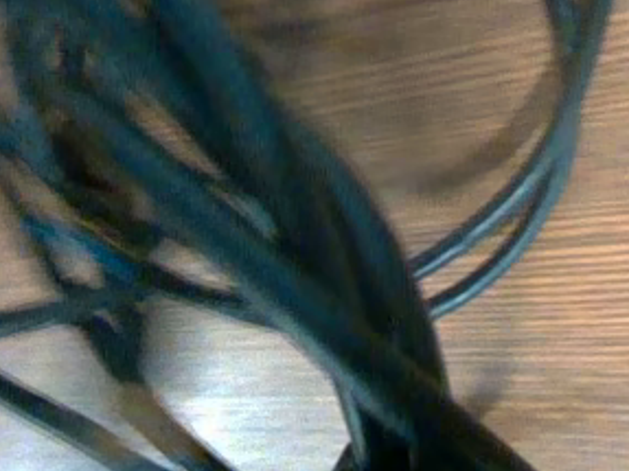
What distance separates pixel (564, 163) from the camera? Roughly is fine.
174 mm
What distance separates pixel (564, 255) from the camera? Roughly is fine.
179 mm
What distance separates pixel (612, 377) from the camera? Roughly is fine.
176 mm
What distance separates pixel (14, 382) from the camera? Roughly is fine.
306 mm
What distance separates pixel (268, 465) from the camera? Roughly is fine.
242 mm
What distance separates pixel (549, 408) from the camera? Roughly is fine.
186 mm
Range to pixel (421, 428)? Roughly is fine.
81 mm
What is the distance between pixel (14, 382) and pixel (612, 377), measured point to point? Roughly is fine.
236 mm
